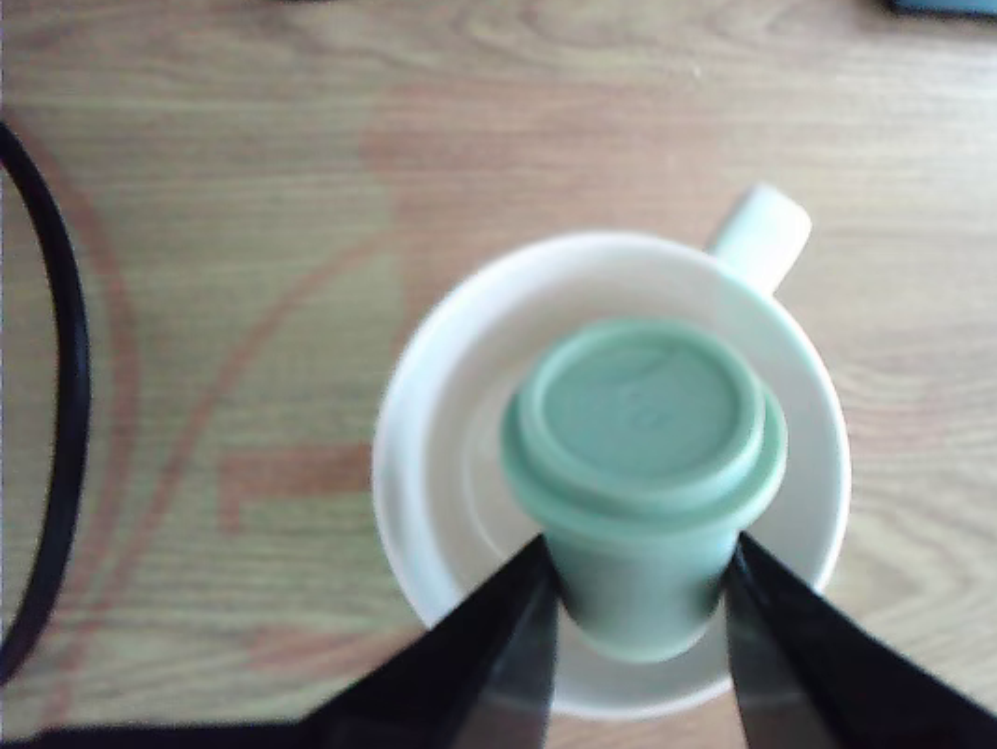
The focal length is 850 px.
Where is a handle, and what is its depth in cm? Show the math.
Pixel: (762, 230)
Edges: (730, 214), (796, 260)
Apparent size = √((796 − 730)² + (260 − 214)²) = 80 px
Actual size ≈ 1.6 cm
Distance = focal length × actual size / apparent size = 850 × 1.6 / 80 = 17.0 cm
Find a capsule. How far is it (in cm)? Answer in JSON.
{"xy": [641, 421], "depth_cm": 8.9}
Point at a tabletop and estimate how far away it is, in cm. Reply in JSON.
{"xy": [971, 253], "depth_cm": 24.5}
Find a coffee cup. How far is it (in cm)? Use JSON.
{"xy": [434, 406], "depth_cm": 16.4}
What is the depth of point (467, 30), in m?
0.240
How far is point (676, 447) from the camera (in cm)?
8.7
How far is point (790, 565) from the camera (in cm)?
15.3
